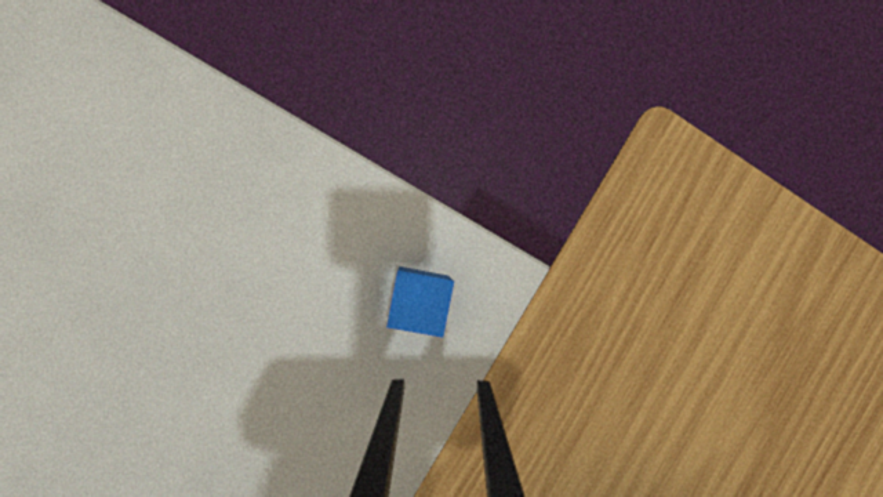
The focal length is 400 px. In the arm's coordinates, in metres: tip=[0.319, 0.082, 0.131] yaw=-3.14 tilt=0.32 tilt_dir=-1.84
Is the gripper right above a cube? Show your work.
Cube: pixel (420, 301)
Where the gripper would land: (430, 331)
Error right in the picture ≈ -0.005 m
Error up in the picture ≈ 0.015 m
Picture right, in the arm's axes = (cos(yaw), sin(yaw)) = (cos(-3.14), sin(-3.14)) = (-1.000, -0.002)
Picture up, in the arm's axes = (-sin(yaw), cos(yaw)) = (0.002, -1.000)
Move = error right × picture right + error up × picture up = -0.005 × (-1.000, -0.002) + 0.015 × (0.002, -1.000) = (0.005, -0.015) m
New position = tip + move = (0.319, 0.082) + (0.005, -0.015) = (0.324, 0.067) m
Distance to move = √(0.005² + (-0.015)²) = 0.016 m
Lined up (within 0.02 m)? 0.016 < 0.02, so yes
